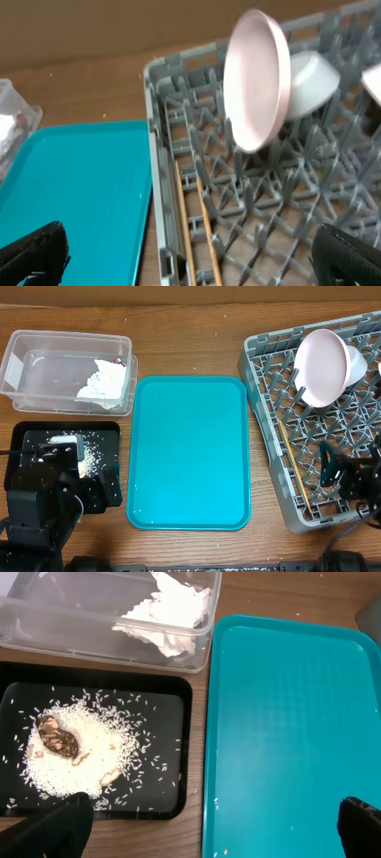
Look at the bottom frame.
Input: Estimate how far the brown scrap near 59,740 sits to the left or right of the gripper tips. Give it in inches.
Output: Left by 7.5 inches
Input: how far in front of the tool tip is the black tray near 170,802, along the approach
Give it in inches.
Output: 7.0 inches
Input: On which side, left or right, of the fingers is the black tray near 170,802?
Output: Left
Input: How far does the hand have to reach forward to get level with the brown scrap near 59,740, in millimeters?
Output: 197 millimeters
